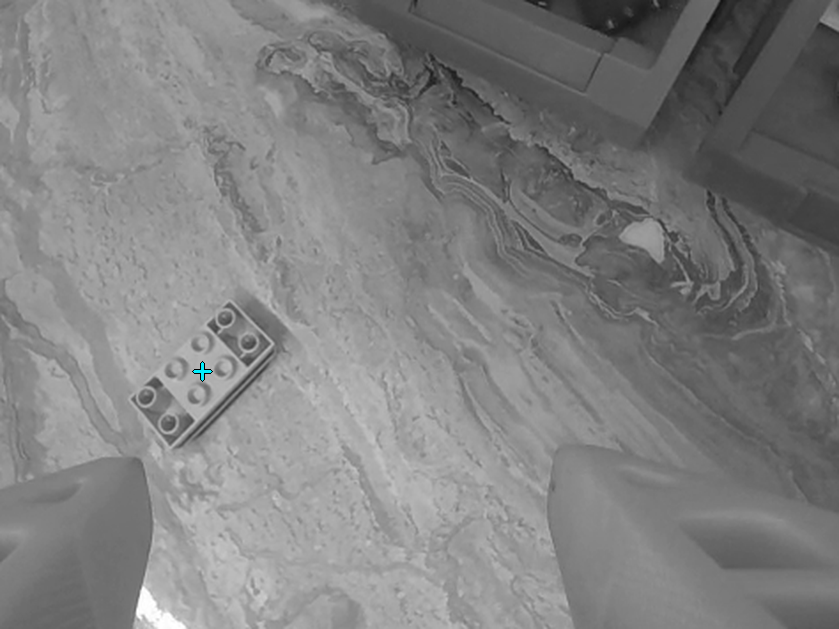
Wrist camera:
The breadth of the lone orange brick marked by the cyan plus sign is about 1.4 inches.
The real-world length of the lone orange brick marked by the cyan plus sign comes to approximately 2.5 inches.
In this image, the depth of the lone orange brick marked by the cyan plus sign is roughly 12.0 inches.
